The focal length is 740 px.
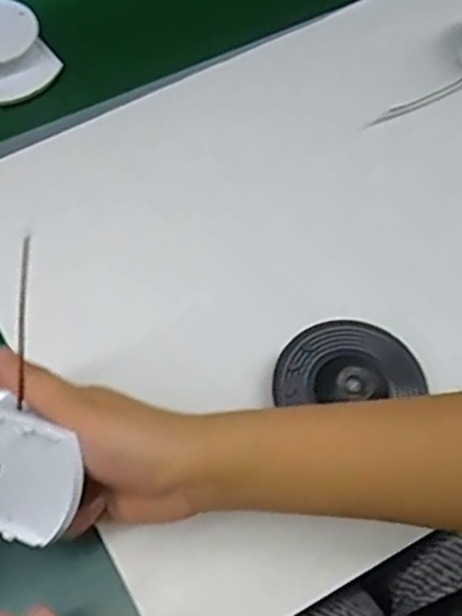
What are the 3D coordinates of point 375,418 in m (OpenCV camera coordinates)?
(0.074, 0.058, 0.385)

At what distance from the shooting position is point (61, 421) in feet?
1.159

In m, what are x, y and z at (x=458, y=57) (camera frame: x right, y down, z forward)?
(0.177, -0.195, 0.603)

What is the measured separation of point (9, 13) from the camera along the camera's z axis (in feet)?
1.871

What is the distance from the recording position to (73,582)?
0.491 metres

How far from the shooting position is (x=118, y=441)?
353 millimetres

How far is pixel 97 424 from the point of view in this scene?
13.93 inches

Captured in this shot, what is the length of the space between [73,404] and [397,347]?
224mm

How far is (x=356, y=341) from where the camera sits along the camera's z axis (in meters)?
0.486

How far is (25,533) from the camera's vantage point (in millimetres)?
355

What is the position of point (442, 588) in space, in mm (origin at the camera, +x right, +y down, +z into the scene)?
(176, 235, 620)

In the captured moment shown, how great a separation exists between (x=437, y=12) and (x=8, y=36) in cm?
33.4

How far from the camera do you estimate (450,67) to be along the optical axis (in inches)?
23.97

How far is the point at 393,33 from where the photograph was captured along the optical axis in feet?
2.026

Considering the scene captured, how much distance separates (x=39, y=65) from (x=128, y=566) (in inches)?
14.96
